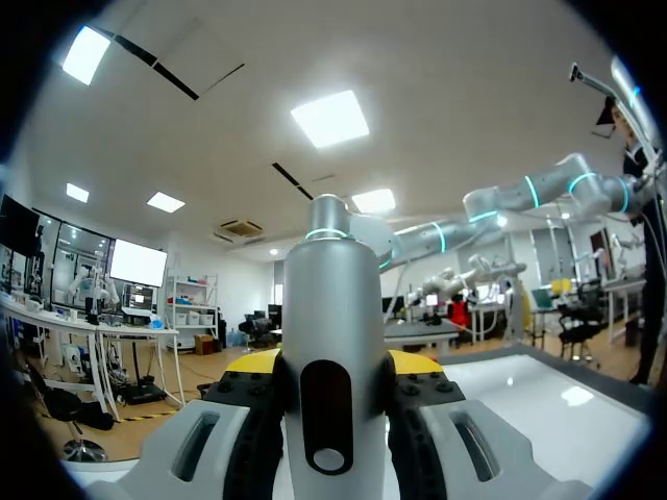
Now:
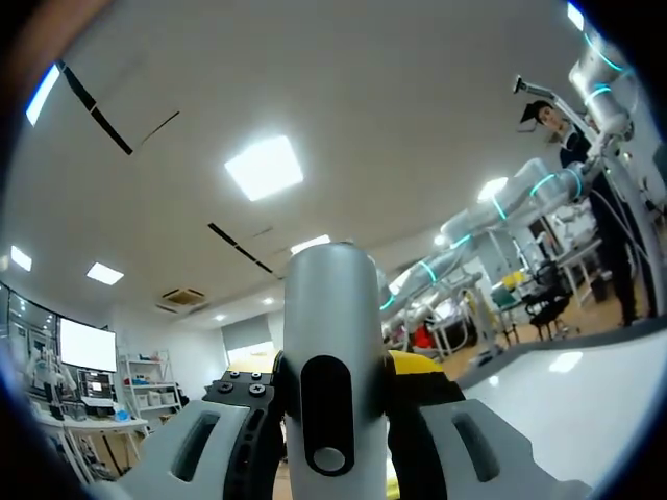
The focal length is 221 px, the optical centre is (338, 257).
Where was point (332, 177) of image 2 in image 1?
[399, 135]
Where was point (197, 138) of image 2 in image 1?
[263, 87]
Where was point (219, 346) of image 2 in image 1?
[269, 279]
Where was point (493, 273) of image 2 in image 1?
[545, 273]
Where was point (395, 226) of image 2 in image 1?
[458, 196]
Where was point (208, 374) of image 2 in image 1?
[253, 303]
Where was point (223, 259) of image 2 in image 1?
[284, 198]
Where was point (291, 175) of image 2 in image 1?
[356, 129]
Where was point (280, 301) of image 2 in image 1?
hidden
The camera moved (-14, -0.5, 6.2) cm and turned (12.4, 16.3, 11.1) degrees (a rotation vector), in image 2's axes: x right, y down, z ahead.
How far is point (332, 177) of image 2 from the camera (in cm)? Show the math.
Same point in image 1: (399, 135)
Lens distortion: too large to triangulate
Estimated depth ≈ 228.8 cm
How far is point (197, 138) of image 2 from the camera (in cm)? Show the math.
Same point in image 1: (263, 87)
Lens distortion: too large to triangulate
Estimated depth ≈ 129.3 cm
